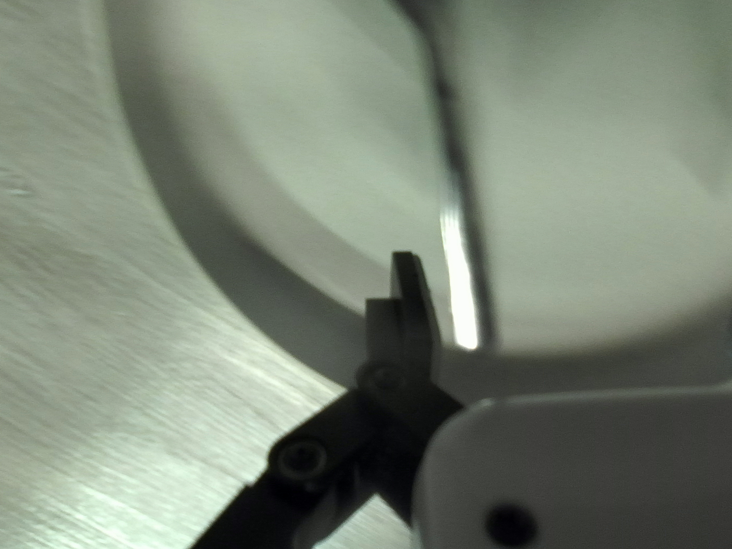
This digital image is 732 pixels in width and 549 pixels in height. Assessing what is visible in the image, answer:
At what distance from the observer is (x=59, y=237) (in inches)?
7.58

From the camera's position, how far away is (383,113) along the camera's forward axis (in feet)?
0.565

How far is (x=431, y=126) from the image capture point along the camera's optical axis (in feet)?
0.571

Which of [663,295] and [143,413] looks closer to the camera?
[663,295]

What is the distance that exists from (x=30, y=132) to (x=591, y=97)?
0.181 metres

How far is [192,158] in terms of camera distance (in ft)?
0.573

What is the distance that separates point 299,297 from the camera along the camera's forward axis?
0.192 meters

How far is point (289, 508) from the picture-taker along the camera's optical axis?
93 millimetres

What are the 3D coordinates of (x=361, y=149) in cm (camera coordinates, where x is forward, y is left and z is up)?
(17.7, 0.1, 4.1)

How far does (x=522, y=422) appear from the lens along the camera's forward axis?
8.1 centimetres

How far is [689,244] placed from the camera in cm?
19.1

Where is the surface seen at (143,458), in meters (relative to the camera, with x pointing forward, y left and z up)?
(0.234, 0.096, -0.079)

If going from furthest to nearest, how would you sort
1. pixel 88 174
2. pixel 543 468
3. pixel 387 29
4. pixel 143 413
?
pixel 143 413 → pixel 88 174 → pixel 387 29 → pixel 543 468

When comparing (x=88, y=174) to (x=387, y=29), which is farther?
(x=88, y=174)

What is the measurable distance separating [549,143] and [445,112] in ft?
0.117

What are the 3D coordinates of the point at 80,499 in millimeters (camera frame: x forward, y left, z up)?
(244, 129, -101)

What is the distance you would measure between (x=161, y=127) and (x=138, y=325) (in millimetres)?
79

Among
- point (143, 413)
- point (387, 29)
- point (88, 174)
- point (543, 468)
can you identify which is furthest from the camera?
point (143, 413)

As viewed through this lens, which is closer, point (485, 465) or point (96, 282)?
point (485, 465)

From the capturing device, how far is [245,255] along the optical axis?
186mm

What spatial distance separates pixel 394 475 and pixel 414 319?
0.107 feet

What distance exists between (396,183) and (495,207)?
0.035 meters

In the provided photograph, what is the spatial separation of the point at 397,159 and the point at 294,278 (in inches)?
2.15
